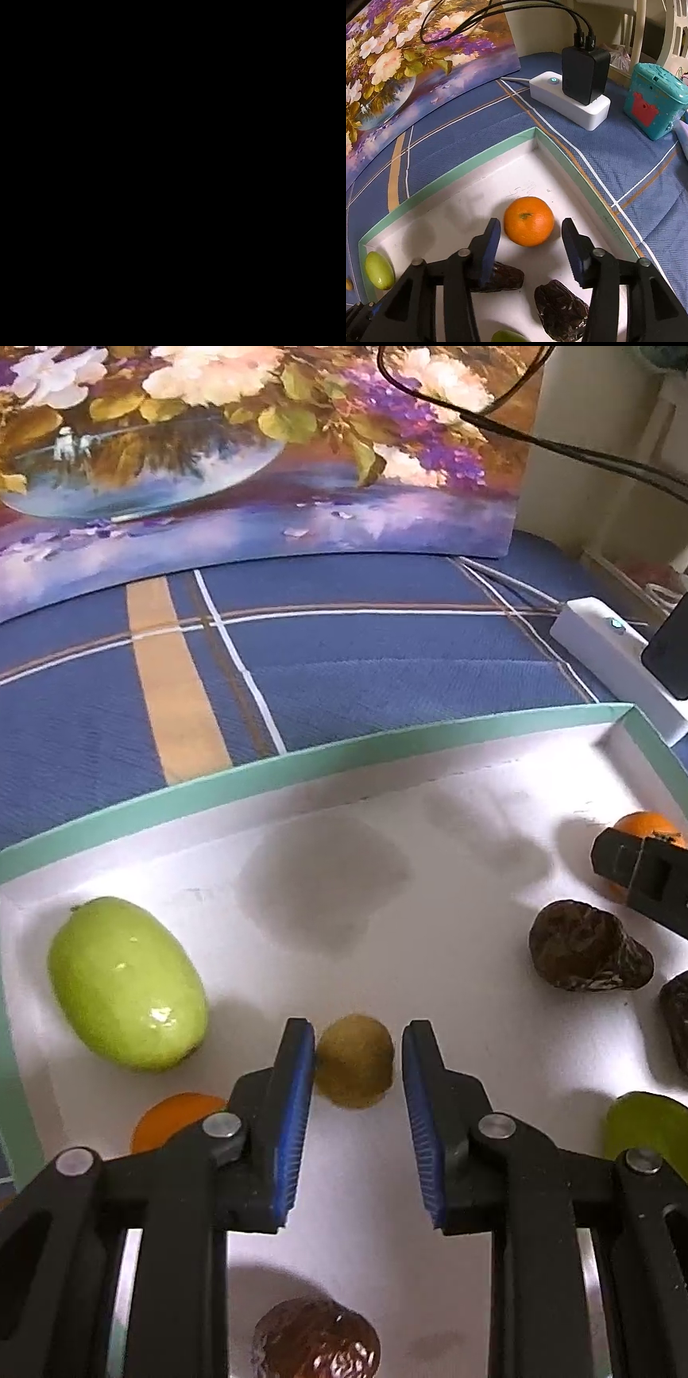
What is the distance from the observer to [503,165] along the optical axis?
0.552 ft

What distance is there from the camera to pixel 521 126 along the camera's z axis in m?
0.202

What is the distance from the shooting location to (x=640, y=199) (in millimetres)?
125

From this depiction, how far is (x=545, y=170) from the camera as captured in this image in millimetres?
158

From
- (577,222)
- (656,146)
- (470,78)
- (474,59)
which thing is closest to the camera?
(577,222)

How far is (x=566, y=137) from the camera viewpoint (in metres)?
0.182

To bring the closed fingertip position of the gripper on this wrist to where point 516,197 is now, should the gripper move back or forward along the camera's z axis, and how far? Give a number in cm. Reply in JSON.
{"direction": "forward", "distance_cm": 2.3}

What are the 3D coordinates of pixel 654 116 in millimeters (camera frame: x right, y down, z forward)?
(165, -71, 136)

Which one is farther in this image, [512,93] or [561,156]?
[512,93]

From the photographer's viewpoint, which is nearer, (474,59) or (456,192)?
(456,192)

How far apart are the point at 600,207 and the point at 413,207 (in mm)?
183

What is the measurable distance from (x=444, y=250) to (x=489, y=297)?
0.064m

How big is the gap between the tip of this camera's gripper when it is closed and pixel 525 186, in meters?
0.040

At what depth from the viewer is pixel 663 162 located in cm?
13.7

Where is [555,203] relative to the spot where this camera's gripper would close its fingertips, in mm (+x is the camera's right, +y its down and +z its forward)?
(23, -15, 13)

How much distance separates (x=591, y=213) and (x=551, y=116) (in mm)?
138

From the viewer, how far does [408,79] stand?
0.697 ft

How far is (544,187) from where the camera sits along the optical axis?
0.488 feet

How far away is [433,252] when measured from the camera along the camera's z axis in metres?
0.136

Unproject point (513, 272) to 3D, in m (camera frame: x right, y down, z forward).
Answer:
(-0.004, 0.075, 0.103)

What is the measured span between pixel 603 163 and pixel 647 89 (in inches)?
4.41

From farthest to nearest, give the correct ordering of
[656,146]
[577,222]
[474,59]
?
[474,59]
[656,146]
[577,222]

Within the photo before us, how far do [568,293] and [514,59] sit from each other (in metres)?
0.363

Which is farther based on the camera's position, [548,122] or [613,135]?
[548,122]

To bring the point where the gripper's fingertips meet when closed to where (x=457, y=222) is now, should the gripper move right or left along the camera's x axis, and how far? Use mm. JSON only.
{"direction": "left", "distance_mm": 71}

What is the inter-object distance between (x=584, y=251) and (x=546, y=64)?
363 mm

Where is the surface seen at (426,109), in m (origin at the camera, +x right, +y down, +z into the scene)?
(-0.179, -0.122, 0.266)
